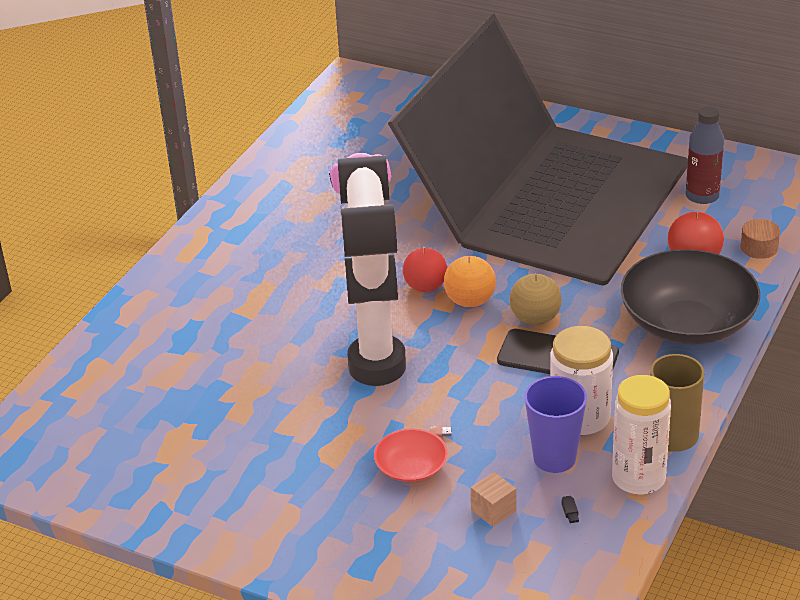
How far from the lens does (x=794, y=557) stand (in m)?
3.289

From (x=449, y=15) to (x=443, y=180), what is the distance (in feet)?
1.516

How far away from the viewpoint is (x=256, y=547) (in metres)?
2.135

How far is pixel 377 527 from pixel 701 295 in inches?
24.95

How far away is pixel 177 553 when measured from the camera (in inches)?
83.98

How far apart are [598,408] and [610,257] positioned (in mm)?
374

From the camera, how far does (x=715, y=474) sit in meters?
3.282

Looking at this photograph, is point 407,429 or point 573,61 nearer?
point 407,429

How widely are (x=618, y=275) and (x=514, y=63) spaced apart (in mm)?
444

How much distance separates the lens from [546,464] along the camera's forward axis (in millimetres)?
2207

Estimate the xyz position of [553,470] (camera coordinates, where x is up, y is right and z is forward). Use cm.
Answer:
(-21.8, 19.7, 221.1)

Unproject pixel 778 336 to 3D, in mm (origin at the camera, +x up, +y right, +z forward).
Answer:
(-64, 662, 3021)

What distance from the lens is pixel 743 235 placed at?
8.350 feet

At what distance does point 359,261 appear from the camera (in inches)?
86.59

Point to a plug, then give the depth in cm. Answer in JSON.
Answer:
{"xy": [570, 509], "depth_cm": 214.8}

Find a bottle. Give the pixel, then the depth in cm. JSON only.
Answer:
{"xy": [705, 158], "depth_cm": 261.0}

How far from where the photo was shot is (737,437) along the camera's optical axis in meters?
3.202

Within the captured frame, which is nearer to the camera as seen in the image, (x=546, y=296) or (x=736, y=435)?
(x=546, y=296)

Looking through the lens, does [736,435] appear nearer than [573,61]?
No
